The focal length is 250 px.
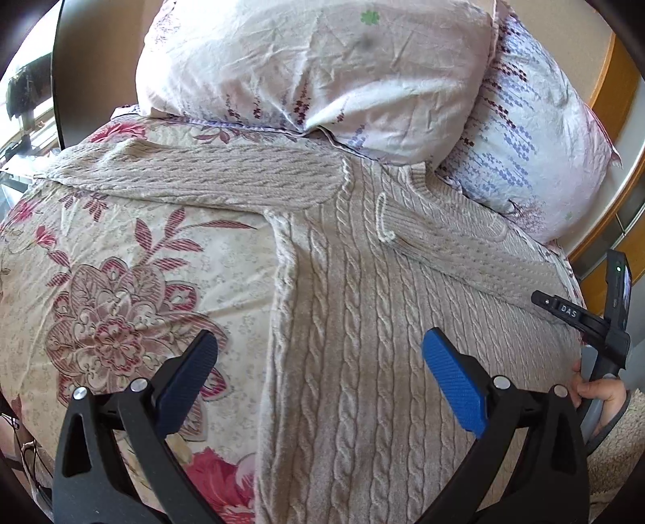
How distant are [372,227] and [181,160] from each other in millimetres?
225

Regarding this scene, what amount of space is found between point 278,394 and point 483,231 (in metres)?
0.36

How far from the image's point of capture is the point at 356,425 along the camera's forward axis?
0.12 m

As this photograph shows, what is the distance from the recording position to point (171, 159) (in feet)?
0.75

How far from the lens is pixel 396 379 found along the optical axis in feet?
0.48

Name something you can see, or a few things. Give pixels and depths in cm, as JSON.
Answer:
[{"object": "floral bed cover", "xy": [133, 258], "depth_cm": 14.9}]

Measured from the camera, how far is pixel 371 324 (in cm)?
16.7

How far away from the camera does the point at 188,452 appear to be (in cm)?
9.2

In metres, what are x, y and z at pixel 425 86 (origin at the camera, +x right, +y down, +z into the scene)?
(0.135, -0.228, 0.239)

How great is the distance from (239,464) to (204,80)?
39.2 cm

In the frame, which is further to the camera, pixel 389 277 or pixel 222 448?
pixel 389 277

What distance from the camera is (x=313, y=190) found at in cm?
24.7

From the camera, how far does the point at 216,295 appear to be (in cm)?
15.3

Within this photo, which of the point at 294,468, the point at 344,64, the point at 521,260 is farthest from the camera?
the point at 521,260

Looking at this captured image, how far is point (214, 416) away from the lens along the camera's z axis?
0.11 metres

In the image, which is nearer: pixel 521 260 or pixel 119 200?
pixel 119 200

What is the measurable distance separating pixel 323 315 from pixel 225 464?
0.12 meters

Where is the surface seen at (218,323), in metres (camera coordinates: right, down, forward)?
(-0.064, 0.038, 0.142)
